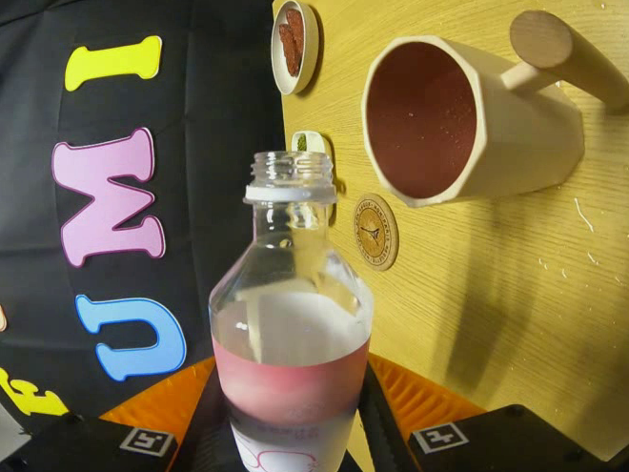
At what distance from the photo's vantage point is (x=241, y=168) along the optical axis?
74.4 cm

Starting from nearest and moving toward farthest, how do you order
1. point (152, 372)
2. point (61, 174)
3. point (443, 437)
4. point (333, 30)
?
point (443, 437) < point (333, 30) < point (61, 174) < point (152, 372)

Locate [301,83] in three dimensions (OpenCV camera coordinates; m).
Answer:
(-0.019, -0.293, 0.466)

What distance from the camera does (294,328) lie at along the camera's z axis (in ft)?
0.313

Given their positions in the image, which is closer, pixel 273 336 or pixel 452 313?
pixel 273 336

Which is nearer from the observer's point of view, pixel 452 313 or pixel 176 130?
pixel 452 313

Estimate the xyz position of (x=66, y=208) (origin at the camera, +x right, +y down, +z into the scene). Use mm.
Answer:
(-637, -79, 616)

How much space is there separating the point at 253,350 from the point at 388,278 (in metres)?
0.295

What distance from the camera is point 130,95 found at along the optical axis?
622 mm

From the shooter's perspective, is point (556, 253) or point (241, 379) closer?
point (241, 379)

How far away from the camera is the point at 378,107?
0.527 ft

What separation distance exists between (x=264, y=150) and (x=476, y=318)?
671 mm

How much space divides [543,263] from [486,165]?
0.380 feet

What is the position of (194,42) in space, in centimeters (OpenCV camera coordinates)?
(-31.6, -60.3, 64.5)

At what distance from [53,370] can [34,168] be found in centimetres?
72.3

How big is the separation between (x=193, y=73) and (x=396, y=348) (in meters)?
0.824

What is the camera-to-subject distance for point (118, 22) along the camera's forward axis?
0.553m

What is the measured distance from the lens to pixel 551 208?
0.496ft

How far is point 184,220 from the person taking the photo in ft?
2.365

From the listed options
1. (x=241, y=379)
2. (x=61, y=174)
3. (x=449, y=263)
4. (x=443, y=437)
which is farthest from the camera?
(x=61, y=174)

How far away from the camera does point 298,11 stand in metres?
0.407

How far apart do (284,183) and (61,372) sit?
3.600ft

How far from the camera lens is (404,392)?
0.106 meters
